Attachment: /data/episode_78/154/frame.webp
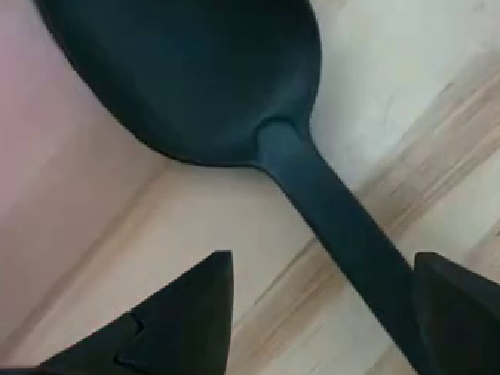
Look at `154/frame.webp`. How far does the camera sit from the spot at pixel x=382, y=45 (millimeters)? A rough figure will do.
The distance between the camera and the spot at pixel x=382, y=45 comes out to 157 mm.
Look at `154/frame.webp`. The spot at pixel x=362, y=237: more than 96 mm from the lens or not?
Yes.
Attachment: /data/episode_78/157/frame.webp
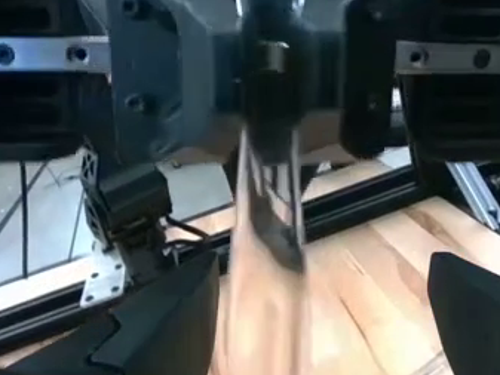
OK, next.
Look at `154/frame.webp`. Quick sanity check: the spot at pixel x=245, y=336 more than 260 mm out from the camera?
No.
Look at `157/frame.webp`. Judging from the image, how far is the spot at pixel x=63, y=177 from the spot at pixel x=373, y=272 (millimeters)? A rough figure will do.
A straight line from the spot at pixel x=63, y=177 to the spot at pixel x=373, y=272 would be 4097 mm long.
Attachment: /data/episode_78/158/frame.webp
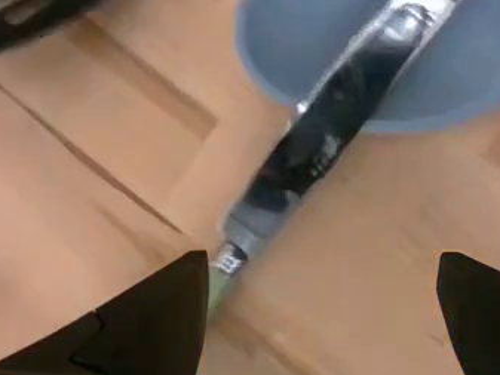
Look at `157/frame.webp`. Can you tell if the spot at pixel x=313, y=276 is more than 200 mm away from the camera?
Yes.
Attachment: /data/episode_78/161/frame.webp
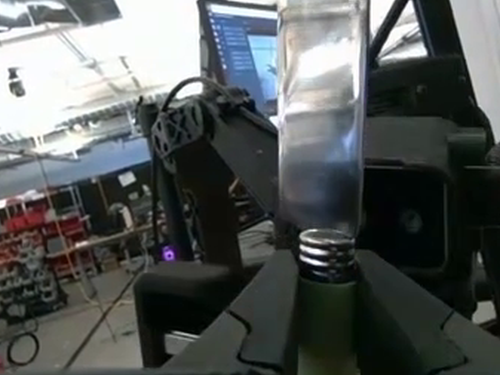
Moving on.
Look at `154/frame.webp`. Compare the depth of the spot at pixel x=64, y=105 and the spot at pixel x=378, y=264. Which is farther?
For the spot at pixel x=64, y=105 versus the spot at pixel x=378, y=264, the deeper object is the spot at pixel x=64, y=105.
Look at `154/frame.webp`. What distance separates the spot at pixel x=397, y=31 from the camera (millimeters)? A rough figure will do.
The distance from the camera to the spot at pixel x=397, y=31 is 156 mm.
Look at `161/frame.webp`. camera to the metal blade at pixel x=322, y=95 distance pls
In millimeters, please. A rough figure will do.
From the look of it, the metal blade at pixel x=322, y=95 is 95 mm from the camera.
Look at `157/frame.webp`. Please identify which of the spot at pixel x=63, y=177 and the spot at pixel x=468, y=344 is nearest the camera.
Of the spot at pixel x=468, y=344 and the spot at pixel x=63, y=177, the one nearer the lens is the spot at pixel x=468, y=344.
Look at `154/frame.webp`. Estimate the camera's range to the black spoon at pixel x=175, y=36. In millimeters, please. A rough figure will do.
The black spoon at pixel x=175, y=36 appears at a camera distance of 139 mm.
